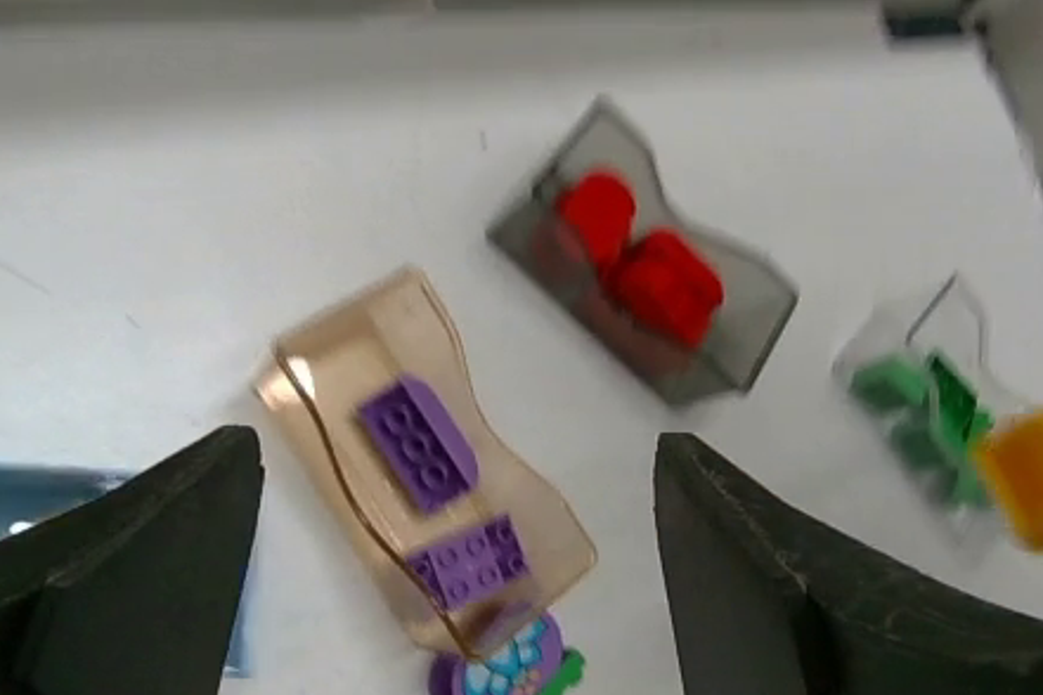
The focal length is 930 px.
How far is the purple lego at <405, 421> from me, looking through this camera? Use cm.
Approx. 45.3 centimeters.

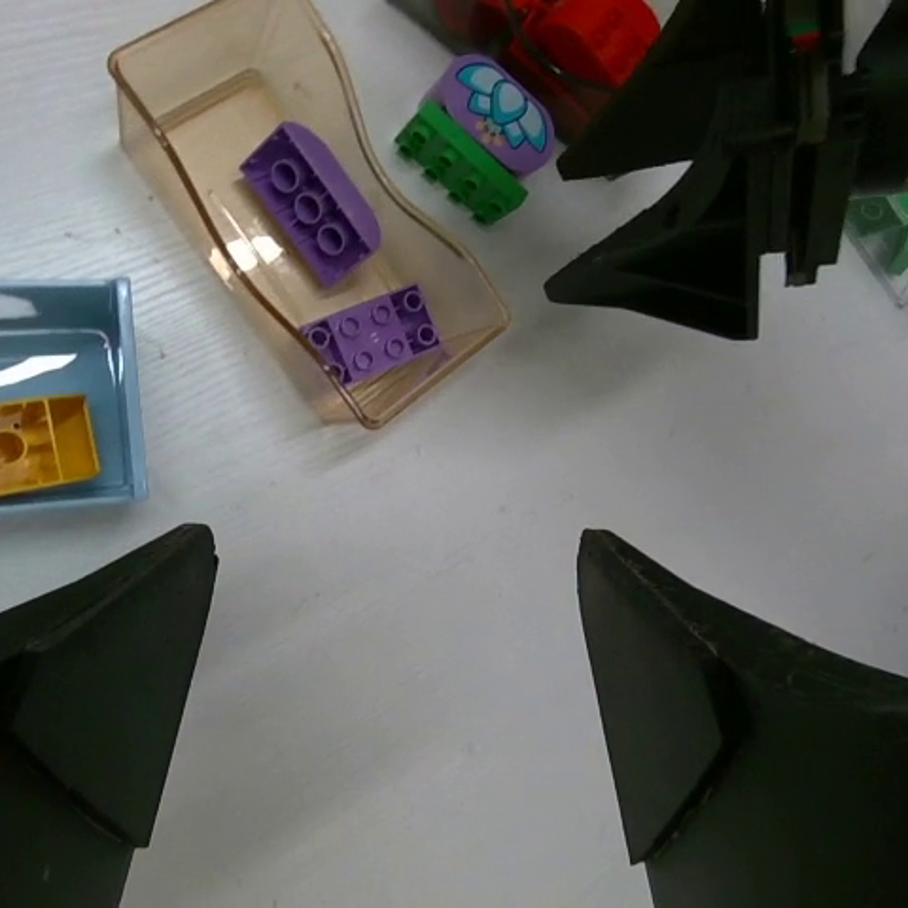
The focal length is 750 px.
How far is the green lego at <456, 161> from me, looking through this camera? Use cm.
Approx. 34.6 centimeters.

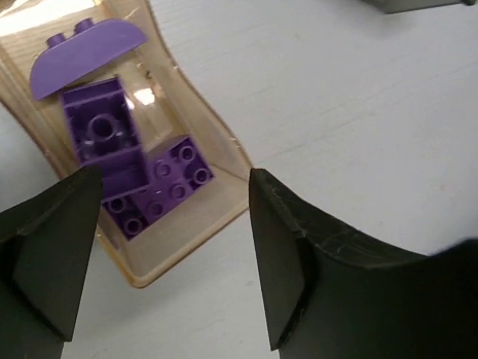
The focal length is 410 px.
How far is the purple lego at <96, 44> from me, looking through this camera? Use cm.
Approx. 20.0 centimeters.

